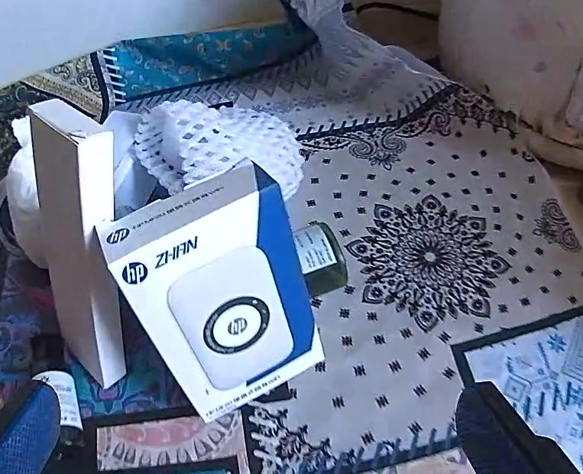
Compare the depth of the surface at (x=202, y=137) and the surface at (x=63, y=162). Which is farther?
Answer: the surface at (x=202, y=137)
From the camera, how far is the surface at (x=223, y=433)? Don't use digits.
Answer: twenty-three centimetres
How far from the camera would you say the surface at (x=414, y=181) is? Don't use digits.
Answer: thirty-four centimetres
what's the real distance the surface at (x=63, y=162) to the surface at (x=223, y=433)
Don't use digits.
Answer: sixteen centimetres
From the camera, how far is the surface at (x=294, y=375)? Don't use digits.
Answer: twenty-five centimetres
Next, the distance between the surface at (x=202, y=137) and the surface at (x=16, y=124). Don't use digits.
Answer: thirteen centimetres
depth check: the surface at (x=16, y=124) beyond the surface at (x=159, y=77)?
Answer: no
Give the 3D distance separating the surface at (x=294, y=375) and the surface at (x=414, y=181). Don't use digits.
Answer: seventeen centimetres
